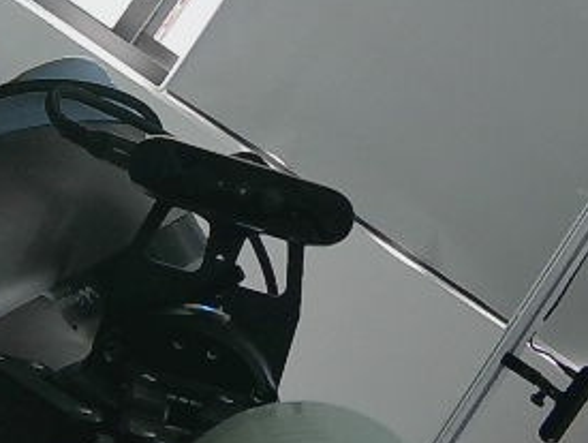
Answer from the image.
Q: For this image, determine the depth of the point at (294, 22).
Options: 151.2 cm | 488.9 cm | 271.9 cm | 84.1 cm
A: 271.9 cm
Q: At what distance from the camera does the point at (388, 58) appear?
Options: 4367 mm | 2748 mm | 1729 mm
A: 2748 mm
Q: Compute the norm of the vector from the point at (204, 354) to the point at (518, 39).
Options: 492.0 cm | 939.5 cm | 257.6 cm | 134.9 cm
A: 257.6 cm
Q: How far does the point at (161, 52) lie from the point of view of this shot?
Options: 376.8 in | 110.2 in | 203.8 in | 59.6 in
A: 110.2 in
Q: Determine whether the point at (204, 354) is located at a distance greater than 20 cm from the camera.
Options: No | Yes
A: Yes
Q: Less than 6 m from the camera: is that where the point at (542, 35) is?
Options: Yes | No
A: Yes
